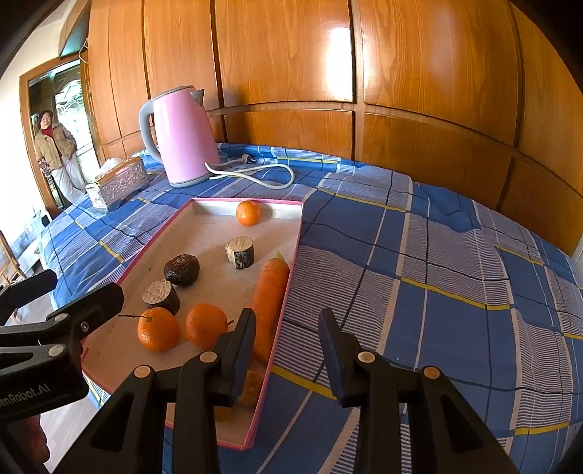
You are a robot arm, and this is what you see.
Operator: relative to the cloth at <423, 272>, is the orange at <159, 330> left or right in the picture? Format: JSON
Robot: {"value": "left"}
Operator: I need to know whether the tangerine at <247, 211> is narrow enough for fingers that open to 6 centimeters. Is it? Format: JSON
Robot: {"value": true}
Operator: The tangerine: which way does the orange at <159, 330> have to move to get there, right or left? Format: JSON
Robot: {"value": "right"}
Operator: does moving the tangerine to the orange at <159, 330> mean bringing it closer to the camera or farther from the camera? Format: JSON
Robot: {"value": "closer"}
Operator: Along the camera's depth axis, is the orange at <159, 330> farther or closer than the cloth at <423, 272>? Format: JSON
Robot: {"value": "closer"}
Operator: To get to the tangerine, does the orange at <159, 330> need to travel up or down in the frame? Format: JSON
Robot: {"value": "up"}
